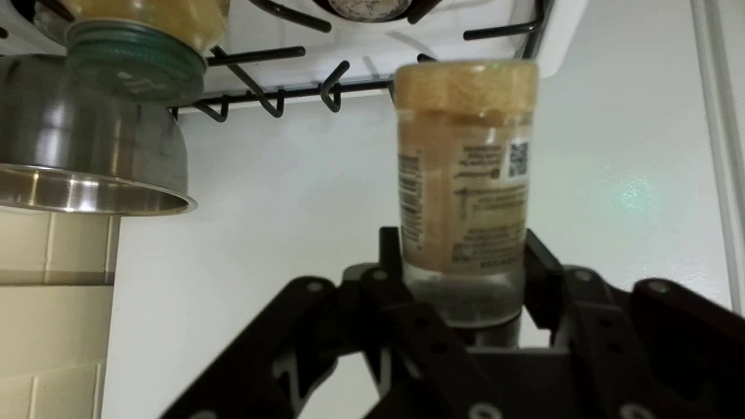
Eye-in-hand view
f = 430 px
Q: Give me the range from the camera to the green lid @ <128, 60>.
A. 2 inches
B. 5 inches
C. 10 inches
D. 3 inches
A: B
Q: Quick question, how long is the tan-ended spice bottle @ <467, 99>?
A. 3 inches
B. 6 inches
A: A
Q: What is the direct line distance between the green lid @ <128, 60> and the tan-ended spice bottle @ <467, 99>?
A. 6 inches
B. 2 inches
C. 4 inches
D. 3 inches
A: C
